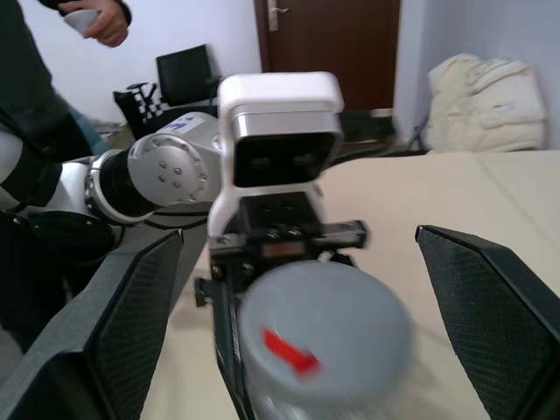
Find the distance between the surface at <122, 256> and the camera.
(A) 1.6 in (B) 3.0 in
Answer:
B
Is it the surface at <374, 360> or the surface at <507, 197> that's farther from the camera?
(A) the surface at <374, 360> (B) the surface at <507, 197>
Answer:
B
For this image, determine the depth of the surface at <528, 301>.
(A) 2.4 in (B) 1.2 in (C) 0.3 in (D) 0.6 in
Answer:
A
